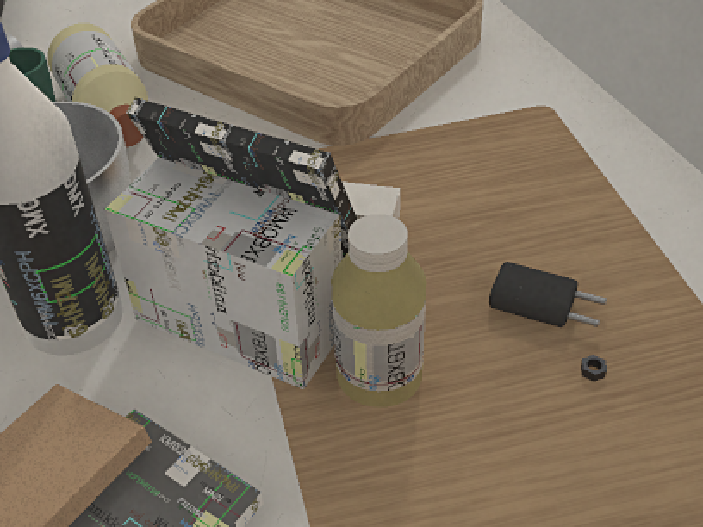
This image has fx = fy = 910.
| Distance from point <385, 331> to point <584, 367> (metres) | 0.130 |
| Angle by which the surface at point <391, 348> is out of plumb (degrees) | 0 |
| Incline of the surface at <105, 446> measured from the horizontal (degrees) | 13 |
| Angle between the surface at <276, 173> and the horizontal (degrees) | 68 |
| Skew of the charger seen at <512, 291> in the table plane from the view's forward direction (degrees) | 65 |
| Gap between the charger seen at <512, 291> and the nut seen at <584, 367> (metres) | 0.020 |
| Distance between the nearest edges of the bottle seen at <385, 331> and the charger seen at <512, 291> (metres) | 0.058 |
